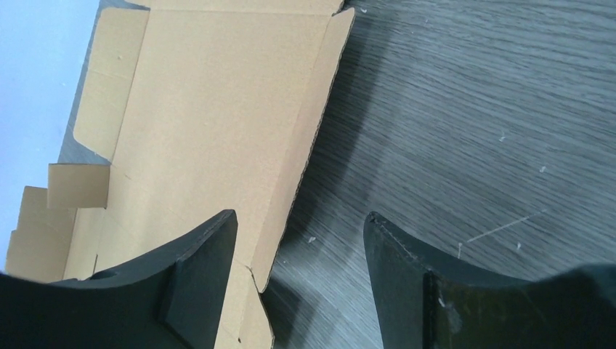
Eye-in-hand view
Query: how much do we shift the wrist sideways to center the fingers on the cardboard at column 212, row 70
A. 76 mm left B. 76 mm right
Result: A
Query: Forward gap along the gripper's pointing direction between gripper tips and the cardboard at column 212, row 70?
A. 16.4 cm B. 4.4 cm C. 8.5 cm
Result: A
